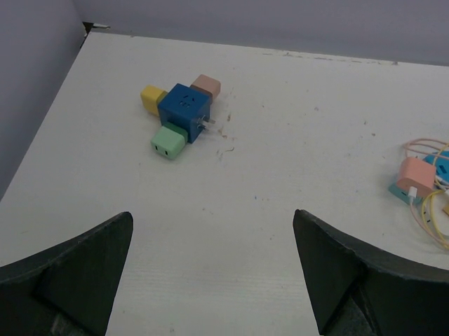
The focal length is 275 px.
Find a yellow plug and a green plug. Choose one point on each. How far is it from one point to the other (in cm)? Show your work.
Yellow plug: pixel (152, 98), depth ≈ 42.2 cm
Green plug: pixel (169, 142), depth ≈ 40.2 cm
Gap across the image ≈ 7.5 cm
Depth gap = 42.2 - 40.2 = 2.0 cm
Total distance = √(gap across the image² + depth gap²) = √(7.5² + 2.0²) = 7.8 cm
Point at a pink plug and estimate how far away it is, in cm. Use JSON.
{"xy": [205, 86], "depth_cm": 44.1}
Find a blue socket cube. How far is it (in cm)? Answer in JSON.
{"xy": [184, 105], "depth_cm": 40.7}
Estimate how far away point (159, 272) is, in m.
0.344
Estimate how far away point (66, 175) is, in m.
0.404
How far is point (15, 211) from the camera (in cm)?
37.3
